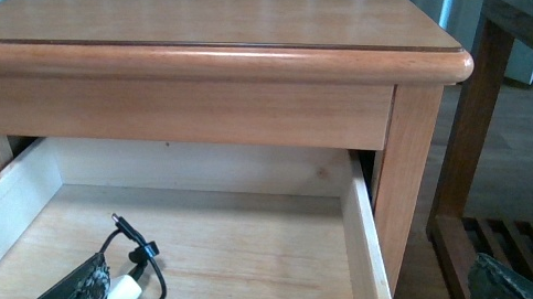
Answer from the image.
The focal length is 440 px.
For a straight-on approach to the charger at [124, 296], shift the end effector 11.0 cm to the left and 21.1 cm down.
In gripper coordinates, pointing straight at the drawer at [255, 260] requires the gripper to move down.
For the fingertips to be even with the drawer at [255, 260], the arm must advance 24.4 cm.
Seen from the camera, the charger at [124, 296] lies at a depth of 37.0 cm.
